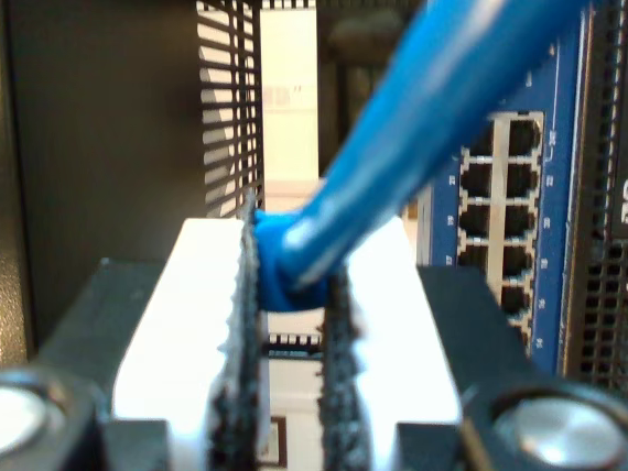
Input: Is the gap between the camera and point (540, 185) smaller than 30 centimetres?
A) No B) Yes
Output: B
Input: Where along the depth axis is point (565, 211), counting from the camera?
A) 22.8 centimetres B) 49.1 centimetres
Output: A
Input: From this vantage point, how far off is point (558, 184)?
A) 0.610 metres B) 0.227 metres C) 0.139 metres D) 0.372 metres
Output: B
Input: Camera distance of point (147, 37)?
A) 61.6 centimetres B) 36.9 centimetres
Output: B
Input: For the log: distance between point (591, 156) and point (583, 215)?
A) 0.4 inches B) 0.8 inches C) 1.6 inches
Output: B
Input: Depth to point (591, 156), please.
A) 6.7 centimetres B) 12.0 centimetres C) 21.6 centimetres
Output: C
